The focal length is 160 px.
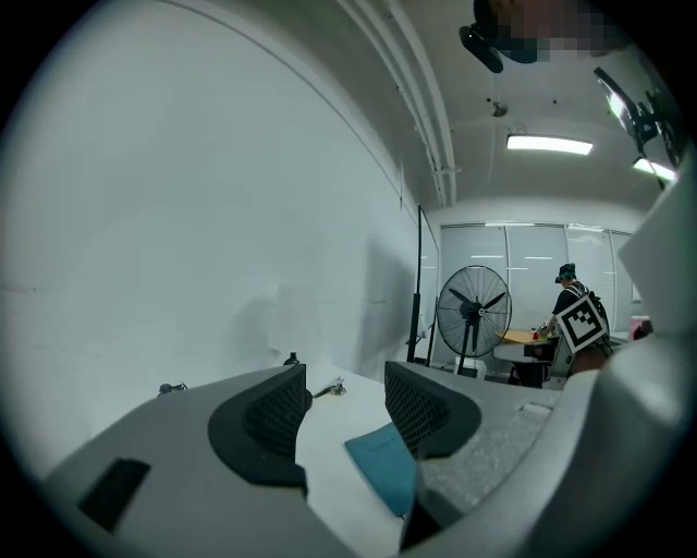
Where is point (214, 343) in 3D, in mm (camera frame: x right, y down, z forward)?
(-375, 178, 360)

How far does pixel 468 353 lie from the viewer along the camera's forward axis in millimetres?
1211

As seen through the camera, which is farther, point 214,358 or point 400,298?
point 400,298

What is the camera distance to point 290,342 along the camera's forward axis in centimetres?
39.8

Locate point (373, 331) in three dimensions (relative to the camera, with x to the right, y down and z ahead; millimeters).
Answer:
(165, 380, 1148)

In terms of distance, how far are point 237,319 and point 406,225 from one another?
6.187 ft

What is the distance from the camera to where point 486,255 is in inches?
87.24

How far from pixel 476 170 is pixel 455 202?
0.895 meters

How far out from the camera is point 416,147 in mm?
2055

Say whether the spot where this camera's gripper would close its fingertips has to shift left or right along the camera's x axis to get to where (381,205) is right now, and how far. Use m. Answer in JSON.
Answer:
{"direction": "right", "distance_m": 0.250}

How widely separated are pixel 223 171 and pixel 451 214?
322.1cm

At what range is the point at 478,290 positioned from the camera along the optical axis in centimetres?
124.1

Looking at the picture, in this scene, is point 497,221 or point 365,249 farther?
point 497,221

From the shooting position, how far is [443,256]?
2566mm

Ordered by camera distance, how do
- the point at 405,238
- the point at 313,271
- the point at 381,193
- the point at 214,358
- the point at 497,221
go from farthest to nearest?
the point at 497,221 > the point at 405,238 > the point at 381,193 > the point at 313,271 > the point at 214,358

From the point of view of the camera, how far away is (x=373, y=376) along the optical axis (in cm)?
118.3

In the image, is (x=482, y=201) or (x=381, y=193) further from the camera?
(x=482, y=201)

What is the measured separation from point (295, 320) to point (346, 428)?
1.121 ft

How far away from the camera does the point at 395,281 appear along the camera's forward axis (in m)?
1.516

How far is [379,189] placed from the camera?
1227 mm

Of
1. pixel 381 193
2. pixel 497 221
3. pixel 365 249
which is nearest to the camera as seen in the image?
pixel 365 249

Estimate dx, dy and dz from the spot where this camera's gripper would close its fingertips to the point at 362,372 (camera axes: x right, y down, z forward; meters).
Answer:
(0.075, 0.587, 0.932)

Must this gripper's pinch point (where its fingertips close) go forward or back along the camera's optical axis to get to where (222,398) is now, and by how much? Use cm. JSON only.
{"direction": "back", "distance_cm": 6.3}

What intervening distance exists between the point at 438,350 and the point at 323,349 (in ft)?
7.800

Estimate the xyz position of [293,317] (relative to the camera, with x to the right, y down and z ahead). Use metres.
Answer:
(-0.150, 0.102, 0.417)

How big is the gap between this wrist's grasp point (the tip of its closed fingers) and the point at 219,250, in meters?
0.476

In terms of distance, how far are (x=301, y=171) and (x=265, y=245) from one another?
0.362m
